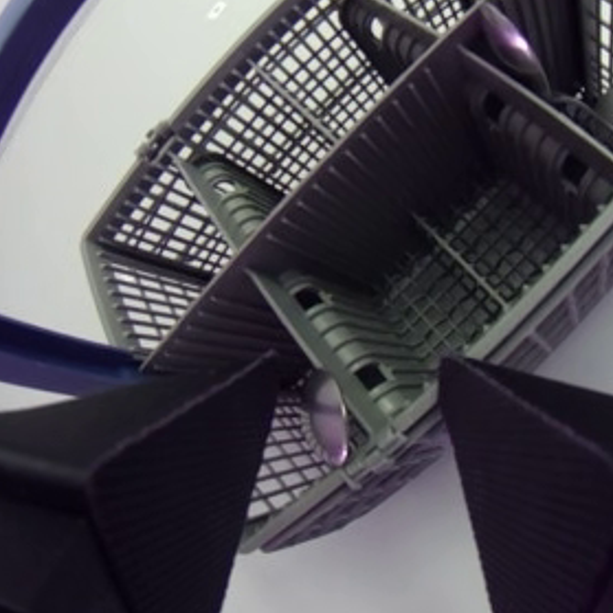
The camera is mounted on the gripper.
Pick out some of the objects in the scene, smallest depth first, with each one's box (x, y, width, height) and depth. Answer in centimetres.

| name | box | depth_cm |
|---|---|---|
| metal spoon | [479, 2, 75, 99] | 14.5 |
| metal spoon | [301, 369, 48, 97] | 14.7 |

